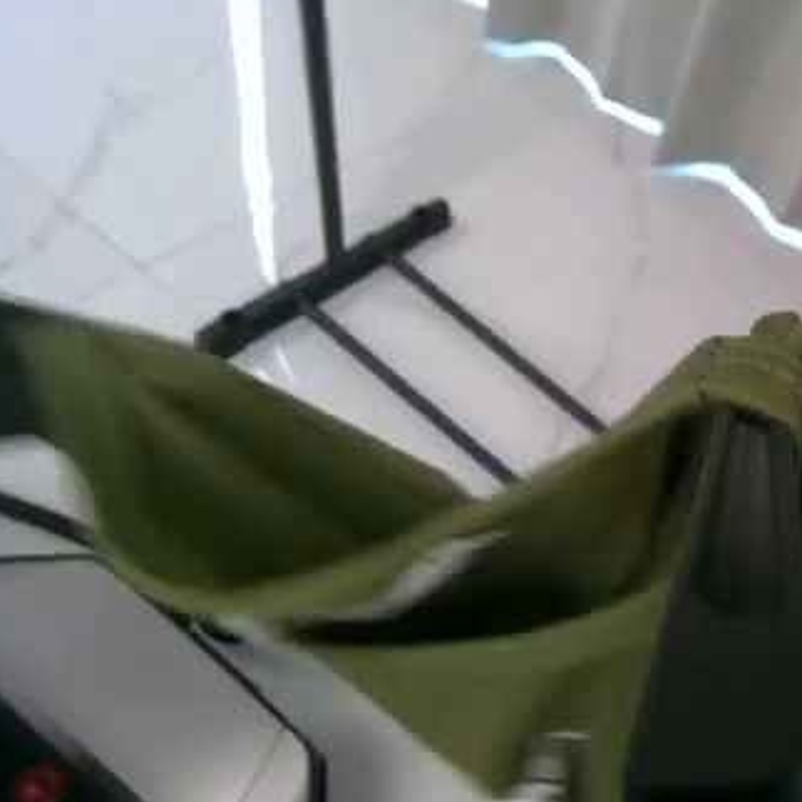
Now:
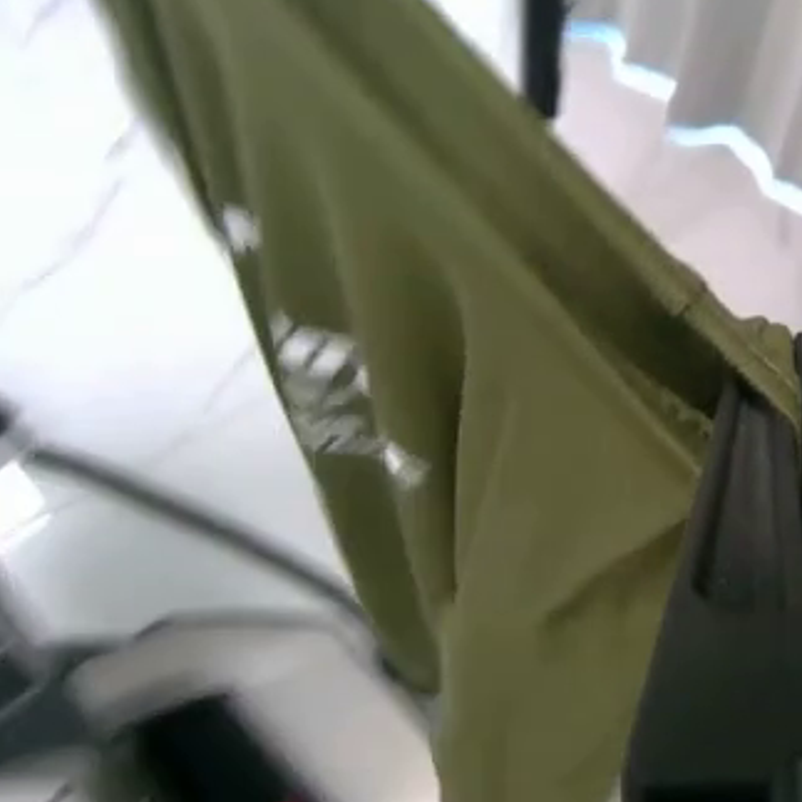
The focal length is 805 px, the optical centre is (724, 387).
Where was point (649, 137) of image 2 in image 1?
[465, 47]
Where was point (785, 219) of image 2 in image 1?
[620, 134]
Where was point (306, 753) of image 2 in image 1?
[78, 711]
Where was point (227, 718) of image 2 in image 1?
out of view
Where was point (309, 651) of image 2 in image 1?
[76, 597]
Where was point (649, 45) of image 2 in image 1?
out of view
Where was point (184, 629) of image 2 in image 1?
out of view
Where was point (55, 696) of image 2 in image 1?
out of view
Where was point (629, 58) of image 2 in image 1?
out of view
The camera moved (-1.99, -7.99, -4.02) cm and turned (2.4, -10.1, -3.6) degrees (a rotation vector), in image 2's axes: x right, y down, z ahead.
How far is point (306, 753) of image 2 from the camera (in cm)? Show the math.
Match in image 1: (78, 711)
Lens distortion: too large to triangulate
Depth ≈ 68.7 cm
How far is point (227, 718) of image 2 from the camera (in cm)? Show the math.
Match in image 1: out of view, so can't triangulate
Depth ≈ 68.4 cm
